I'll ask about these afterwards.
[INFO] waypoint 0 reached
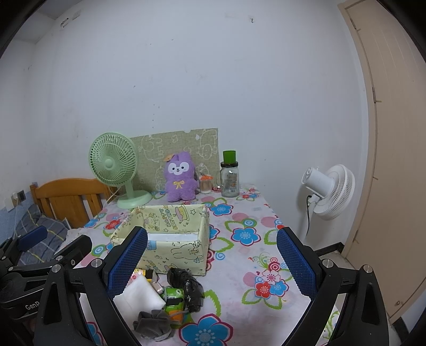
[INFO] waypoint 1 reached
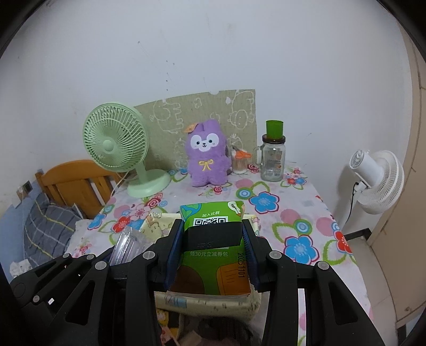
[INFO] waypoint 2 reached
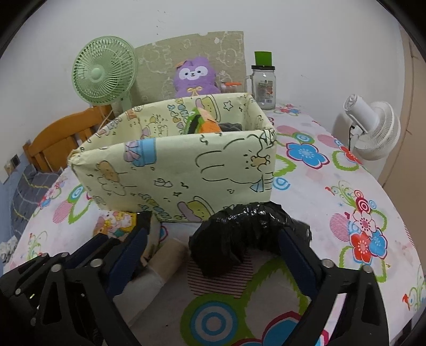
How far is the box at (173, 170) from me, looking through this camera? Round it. 12 cm.
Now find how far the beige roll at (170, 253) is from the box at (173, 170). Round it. 7 cm.
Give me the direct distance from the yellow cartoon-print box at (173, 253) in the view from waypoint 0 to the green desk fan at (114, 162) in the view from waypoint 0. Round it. 42 cm.
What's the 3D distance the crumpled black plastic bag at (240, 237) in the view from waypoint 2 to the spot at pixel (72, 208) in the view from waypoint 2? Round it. 27 cm.
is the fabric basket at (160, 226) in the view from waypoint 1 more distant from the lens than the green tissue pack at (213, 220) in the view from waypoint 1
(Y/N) Y.
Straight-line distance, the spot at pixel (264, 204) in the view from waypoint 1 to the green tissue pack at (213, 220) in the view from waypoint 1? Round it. 34 cm.
